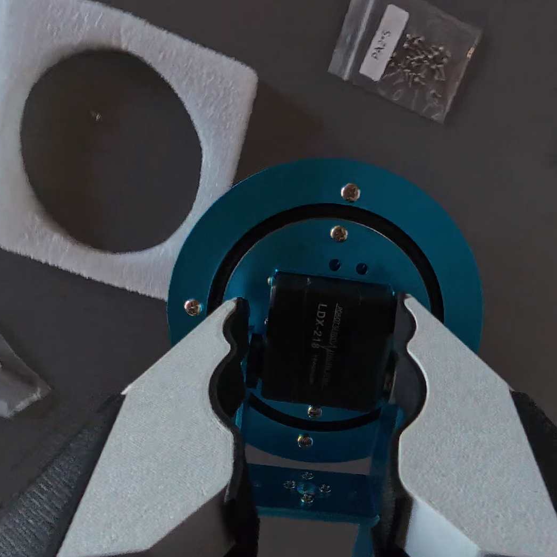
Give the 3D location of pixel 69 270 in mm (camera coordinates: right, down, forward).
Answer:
(-109, 0, 247)

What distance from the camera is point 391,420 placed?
0.468 ft

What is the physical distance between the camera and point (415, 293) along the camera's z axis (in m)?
0.151

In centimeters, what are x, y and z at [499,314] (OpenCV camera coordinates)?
(12.6, 2.3, 22.8)

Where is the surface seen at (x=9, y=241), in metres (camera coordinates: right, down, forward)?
(-0.130, -0.014, 0.234)

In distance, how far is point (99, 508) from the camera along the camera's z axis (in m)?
0.068

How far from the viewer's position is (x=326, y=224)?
0.494ft

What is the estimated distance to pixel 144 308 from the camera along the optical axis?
0.810ft

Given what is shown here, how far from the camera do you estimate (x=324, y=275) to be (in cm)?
15.1

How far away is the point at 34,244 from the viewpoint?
0.234 metres

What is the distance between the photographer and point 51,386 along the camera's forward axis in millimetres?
261

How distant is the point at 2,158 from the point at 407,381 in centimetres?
21.9

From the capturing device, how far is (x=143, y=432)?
8.3cm
